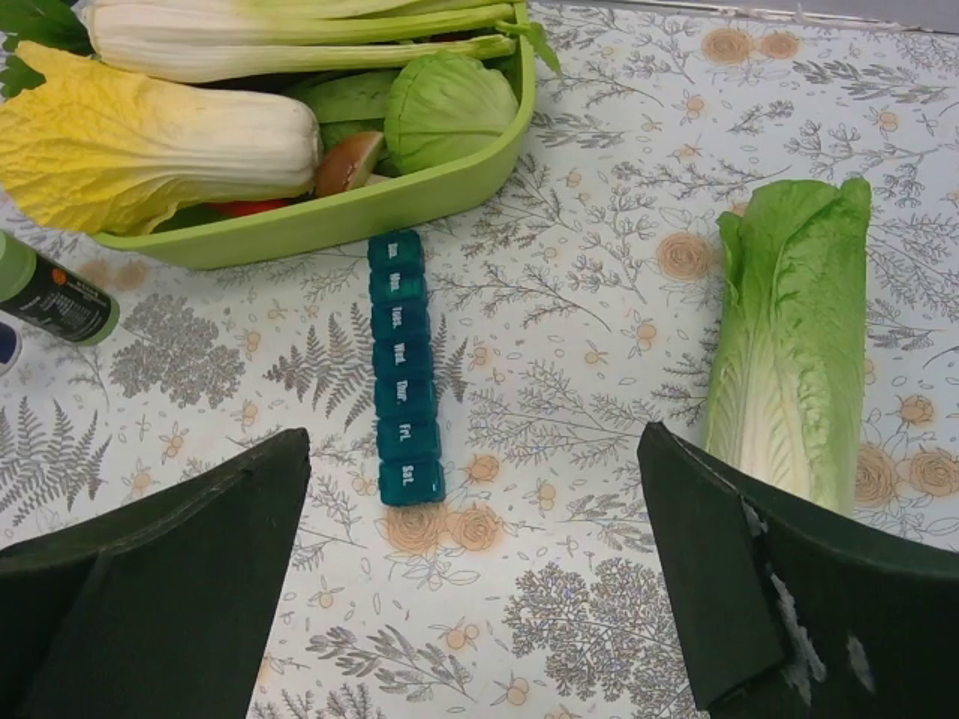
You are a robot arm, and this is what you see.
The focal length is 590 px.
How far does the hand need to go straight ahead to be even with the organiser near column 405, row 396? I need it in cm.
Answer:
15.7 centimeters
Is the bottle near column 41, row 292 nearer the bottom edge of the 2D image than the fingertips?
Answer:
No
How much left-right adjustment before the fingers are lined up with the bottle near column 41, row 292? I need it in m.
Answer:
Left by 0.316 meters
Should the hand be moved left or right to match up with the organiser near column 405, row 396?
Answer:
Left
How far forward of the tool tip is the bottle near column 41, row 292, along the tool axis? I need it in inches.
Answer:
9.0 inches
